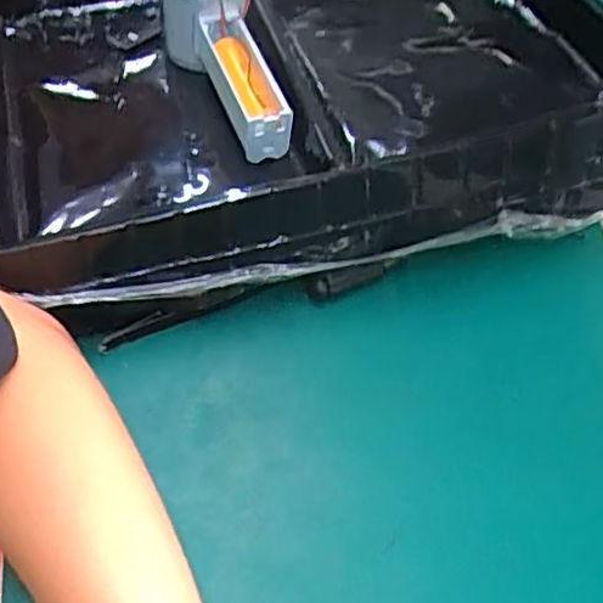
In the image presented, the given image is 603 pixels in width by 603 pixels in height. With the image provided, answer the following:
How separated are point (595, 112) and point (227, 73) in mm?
208

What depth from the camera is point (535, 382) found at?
1.331 feet

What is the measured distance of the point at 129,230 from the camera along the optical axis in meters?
0.37

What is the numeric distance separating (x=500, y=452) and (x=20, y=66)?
40.1 centimetres

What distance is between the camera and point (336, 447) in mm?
379

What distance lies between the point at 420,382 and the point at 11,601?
230 millimetres

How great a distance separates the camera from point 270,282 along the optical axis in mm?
416

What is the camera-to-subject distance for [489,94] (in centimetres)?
47.3

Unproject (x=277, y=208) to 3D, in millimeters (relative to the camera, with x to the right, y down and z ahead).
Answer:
(-12, -46, 386)

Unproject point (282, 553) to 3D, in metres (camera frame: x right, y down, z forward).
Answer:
(-0.008, 0.117, 0.340)

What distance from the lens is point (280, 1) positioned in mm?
611

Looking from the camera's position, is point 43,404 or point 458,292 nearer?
point 43,404

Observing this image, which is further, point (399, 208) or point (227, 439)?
point (399, 208)

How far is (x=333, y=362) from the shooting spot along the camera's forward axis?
40.9 cm

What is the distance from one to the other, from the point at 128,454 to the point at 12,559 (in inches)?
2.61

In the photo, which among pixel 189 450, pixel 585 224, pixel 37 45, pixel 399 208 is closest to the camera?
pixel 189 450

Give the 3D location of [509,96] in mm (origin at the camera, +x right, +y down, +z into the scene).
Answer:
(121, -119, 470)

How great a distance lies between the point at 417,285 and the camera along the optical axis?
0.44 meters

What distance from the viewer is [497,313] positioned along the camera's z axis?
425 mm

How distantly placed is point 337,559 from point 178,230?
17.8 cm

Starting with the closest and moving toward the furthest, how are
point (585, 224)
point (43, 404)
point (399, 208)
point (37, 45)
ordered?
point (43, 404) → point (399, 208) → point (585, 224) → point (37, 45)

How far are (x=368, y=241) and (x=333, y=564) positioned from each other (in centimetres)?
17.5

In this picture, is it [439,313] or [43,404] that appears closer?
[43,404]
